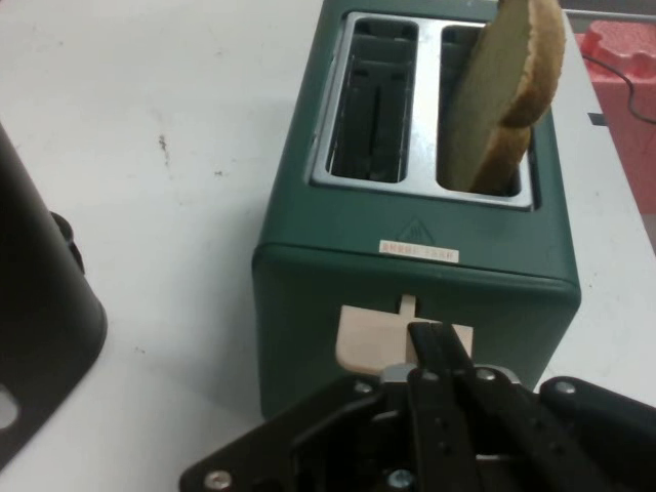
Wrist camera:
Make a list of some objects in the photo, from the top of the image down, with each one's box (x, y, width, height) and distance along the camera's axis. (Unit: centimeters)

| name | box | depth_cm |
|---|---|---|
| bread slice | [439, 0, 126, 195] | 26.2 |
| green toaster | [252, 0, 328, 417] | 24.7 |
| red foam block | [577, 20, 79, 193] | 103.0 |
| black container | [0, 126, 107, 343] | 32.8 |

